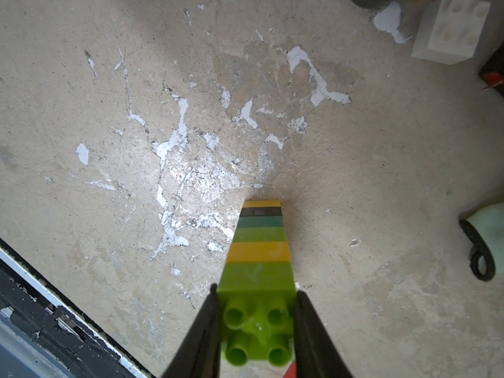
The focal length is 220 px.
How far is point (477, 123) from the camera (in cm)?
17.9
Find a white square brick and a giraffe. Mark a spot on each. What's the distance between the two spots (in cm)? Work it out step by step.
White square brick: at (447, 32), depth ≈ 14.9 cm
Giraffe: at (261, 252), depth ≈ 11.3 cm
Difference across the image ≈ 17.7 cm
Depth difference = 14.9 − 11.3 = 3.6 cm
Distance = √(difference across the image² + depth difference²) = √(17.7² + 3.6²) = 18.1 cm
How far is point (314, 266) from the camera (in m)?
0.210
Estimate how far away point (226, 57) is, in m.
0.180
